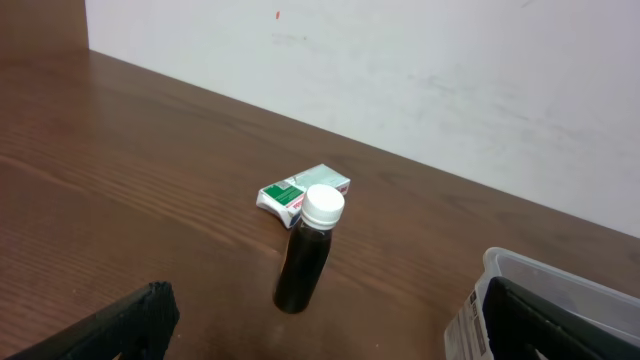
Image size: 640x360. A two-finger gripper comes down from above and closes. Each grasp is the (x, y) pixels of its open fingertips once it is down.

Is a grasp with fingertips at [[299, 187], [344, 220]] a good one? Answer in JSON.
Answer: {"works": false, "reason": "slips"}

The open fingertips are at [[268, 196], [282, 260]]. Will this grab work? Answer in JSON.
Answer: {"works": false, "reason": "misses"}

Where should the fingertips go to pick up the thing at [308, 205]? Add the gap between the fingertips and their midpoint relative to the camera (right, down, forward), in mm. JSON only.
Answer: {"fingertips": [[282, 218], [345, 240]], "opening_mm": 51, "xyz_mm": [-6, 37, 247]}

